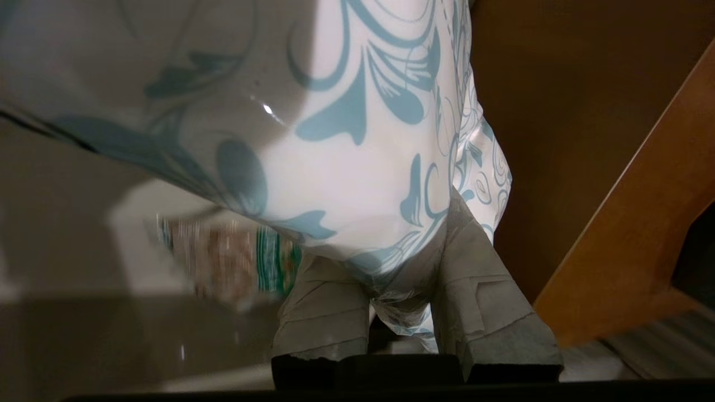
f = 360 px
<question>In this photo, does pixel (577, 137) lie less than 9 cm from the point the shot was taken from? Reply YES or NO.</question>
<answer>NO.</answer>
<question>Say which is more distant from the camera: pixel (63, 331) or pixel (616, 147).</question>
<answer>pixel (63, 331)</answer>
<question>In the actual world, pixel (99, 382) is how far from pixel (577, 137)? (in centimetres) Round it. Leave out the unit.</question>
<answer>53</answer>
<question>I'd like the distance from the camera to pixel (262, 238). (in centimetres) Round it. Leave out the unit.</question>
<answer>44</answer>
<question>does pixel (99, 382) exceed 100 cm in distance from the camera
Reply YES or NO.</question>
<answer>NO.</answer>
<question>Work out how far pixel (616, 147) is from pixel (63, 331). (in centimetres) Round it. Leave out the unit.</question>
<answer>55</answer>
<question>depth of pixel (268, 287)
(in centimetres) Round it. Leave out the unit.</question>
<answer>48</answer>
